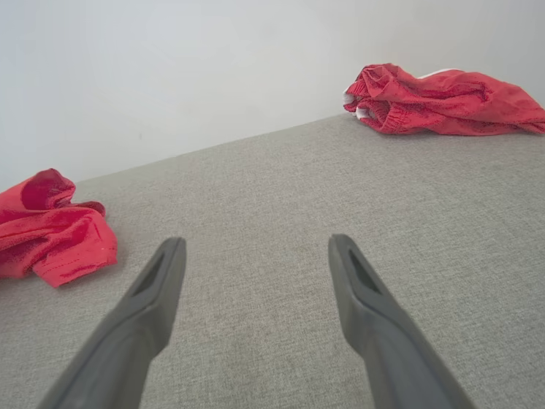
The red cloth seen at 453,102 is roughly 0.06 m across.
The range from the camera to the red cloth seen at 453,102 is 0.32 m.
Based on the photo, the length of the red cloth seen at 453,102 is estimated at 0.19 m.
